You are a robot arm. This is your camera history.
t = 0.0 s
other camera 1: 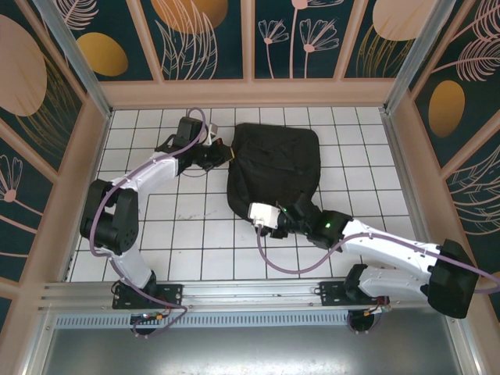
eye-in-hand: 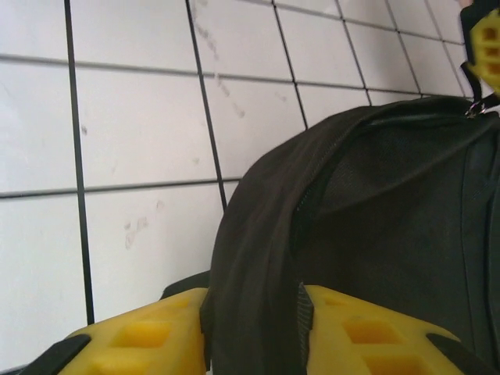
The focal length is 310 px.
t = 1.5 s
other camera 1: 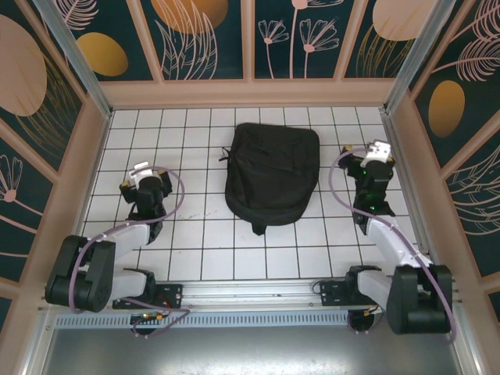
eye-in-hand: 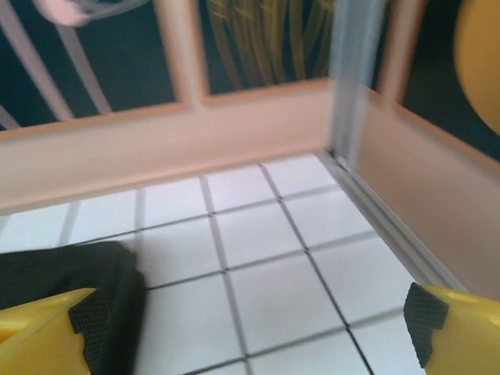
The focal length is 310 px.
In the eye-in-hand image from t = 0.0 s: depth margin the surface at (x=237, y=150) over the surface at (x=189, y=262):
4 centimetres
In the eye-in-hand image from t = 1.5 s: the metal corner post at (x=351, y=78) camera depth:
49 centimetres
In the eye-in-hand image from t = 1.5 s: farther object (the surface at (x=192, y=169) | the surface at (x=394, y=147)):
The surface at (x=192, y=169)
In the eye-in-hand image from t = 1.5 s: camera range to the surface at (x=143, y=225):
42 centimetres
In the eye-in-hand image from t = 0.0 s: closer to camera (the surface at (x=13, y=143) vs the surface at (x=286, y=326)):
The surface at (x=286, y=326)
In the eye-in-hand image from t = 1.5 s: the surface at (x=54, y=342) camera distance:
7 centimetres
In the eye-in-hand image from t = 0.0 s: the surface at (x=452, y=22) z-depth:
50 centimetres
